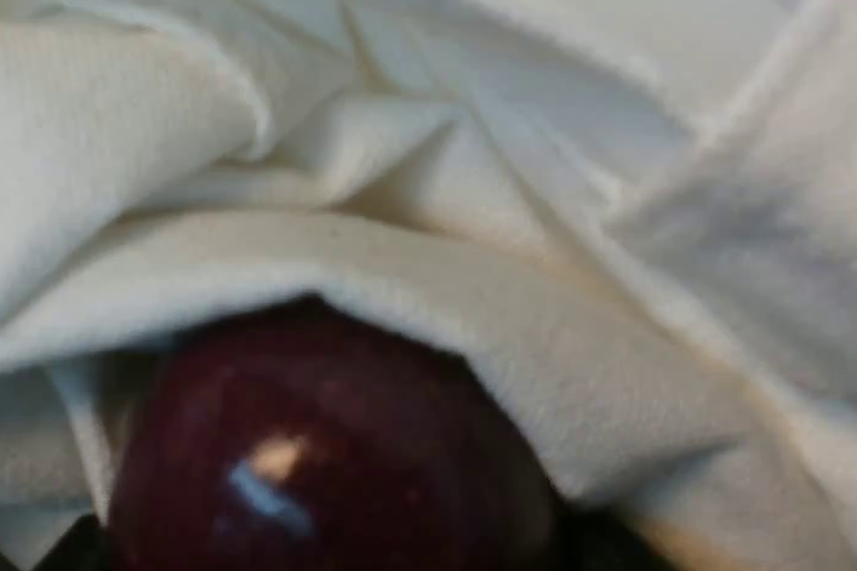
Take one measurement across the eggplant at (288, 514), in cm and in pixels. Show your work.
Real size ~ 4.1 cm
Endpoints: (109, 514), (564, 514)
Size in pixels = 564 - 109 = 455 px
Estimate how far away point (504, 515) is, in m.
0.092
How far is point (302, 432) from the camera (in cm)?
9.0
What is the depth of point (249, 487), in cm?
9.0
